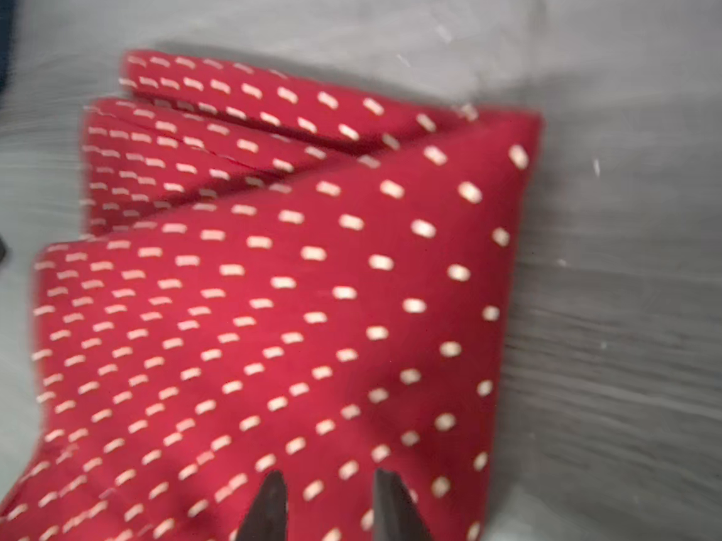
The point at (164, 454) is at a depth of 16.2 centimeters.
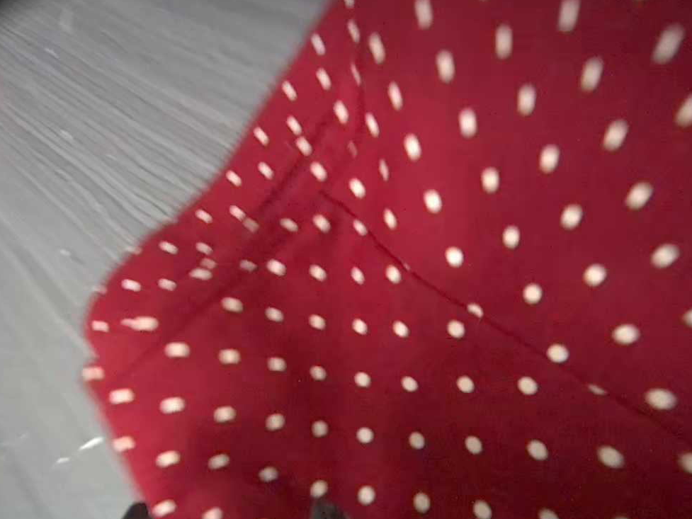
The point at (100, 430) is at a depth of 16.8 centimeters.
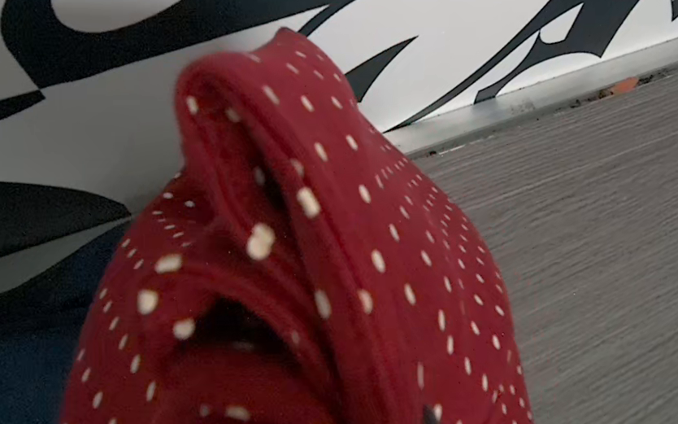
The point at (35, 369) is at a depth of 28.3 centimeters.
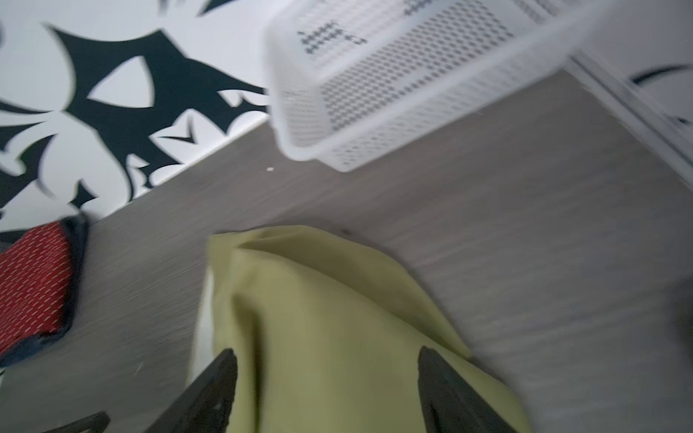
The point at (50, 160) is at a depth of 42.5 centimeters.
